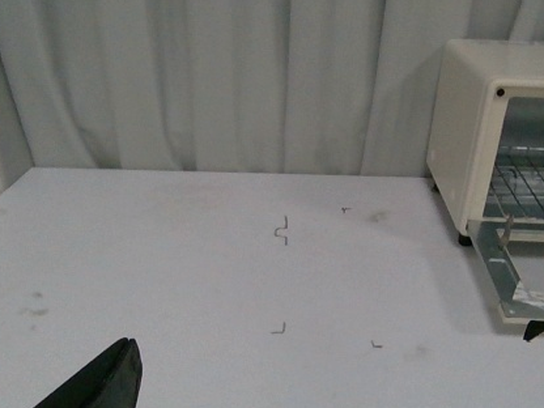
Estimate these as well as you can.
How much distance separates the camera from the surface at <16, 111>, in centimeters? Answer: Approx. 74.6 centimeters
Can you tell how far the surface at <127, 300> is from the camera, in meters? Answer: Approx. 0.521 meters
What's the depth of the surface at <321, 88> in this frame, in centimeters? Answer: Approx. 69.1 centimeters
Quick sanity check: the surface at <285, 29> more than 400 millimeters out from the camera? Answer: Yes
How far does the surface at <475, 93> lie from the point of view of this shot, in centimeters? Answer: Approx. 52.8 centimeters
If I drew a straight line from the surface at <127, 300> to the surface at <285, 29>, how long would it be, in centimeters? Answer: Approx. 37.9 centimeters
